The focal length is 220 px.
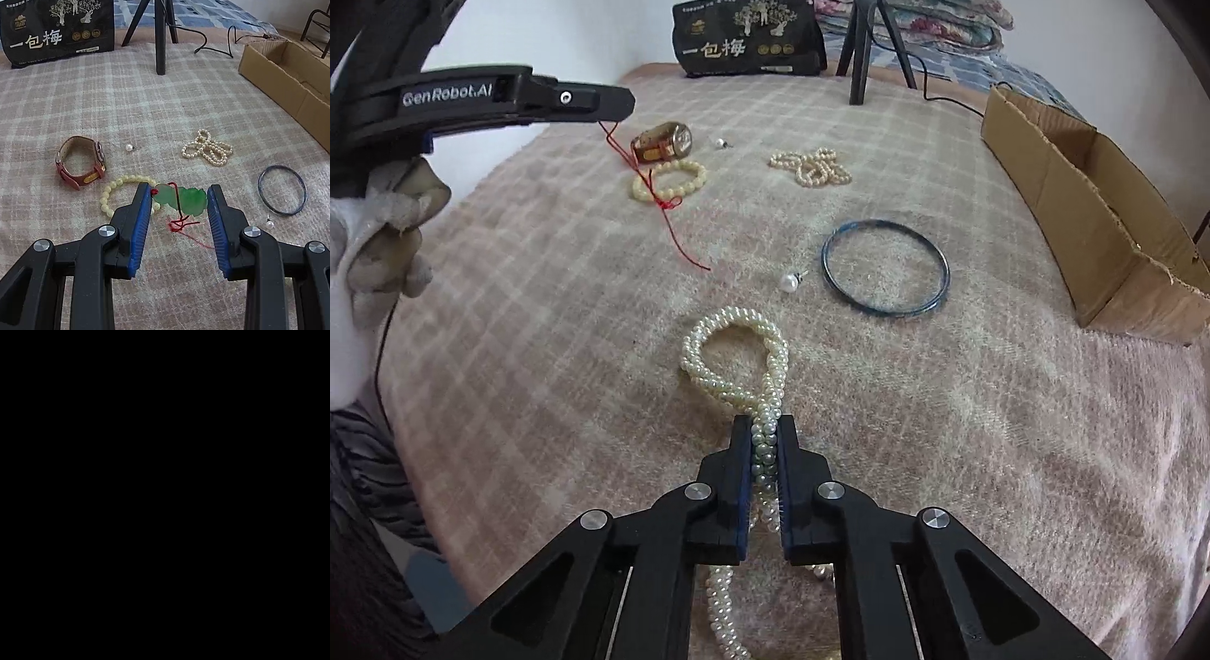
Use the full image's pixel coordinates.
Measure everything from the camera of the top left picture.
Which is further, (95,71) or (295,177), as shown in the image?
(95,71)

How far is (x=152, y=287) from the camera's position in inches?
6.82

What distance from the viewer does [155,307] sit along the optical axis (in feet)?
0.532

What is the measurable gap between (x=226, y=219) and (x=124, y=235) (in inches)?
1.68

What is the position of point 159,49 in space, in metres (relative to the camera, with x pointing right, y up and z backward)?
(-0.012, 0.200, -0.342)

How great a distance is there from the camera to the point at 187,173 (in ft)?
0.791

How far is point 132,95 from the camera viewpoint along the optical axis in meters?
0.310

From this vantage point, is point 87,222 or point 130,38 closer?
point 87,222

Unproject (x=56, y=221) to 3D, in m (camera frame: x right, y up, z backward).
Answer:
(-0.108, -0.059, -0.195)

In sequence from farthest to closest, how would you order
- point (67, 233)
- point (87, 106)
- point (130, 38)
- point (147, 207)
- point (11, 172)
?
1. point (130, 38)
2. point (87, 106)
3. point (11, 172)
4. point (67, 233)
5. point (147, 207)

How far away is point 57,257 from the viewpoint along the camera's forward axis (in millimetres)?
73

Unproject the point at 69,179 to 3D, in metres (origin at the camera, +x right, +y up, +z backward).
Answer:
(-0.099, -0.018, -0.212)

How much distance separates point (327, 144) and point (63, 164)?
36.9 cm

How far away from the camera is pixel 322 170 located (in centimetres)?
25.7

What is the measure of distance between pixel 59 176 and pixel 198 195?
0.169 m

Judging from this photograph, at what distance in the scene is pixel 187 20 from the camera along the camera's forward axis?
0.570m

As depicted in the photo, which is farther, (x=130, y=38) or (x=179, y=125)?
(x=130, y=38)

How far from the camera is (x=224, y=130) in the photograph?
286 mm

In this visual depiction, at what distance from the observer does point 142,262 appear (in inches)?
7.28

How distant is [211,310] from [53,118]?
0.962ft

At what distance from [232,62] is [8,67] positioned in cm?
47.4

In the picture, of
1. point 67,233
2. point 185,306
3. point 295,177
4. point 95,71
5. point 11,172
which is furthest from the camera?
point 95,71

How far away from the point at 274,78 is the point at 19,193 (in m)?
0.396
